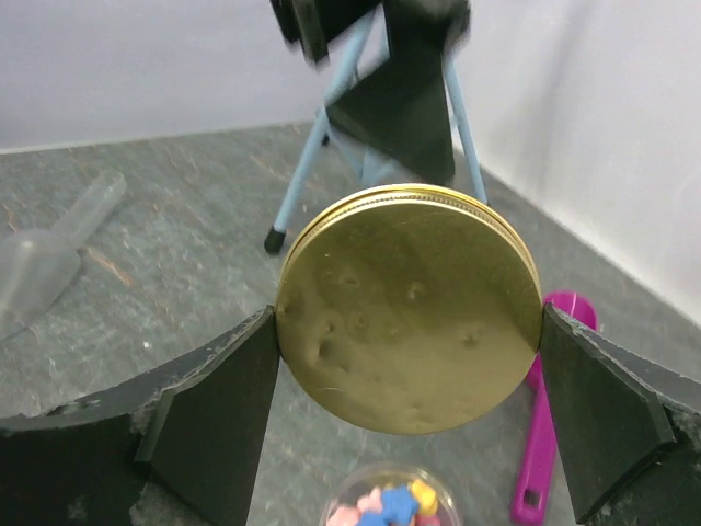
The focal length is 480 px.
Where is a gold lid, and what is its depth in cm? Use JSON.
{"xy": [410, 290], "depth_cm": 14.0}
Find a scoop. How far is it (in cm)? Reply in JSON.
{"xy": [33, 267], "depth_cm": 40.7}
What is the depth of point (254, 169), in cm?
64.3
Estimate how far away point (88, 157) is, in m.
0.590
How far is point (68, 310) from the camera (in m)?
0.408
